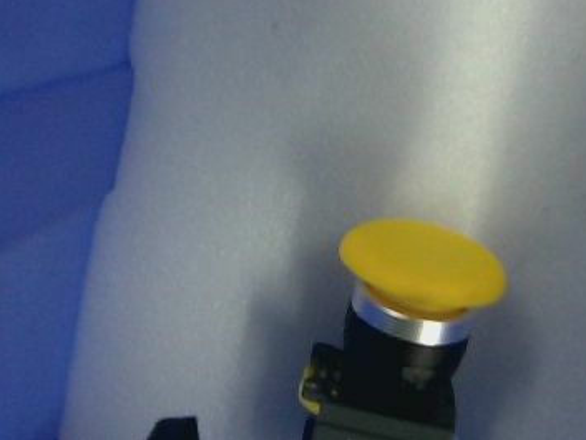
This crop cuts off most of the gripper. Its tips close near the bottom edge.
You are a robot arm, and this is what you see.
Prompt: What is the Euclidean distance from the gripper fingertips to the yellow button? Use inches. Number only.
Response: 1.6

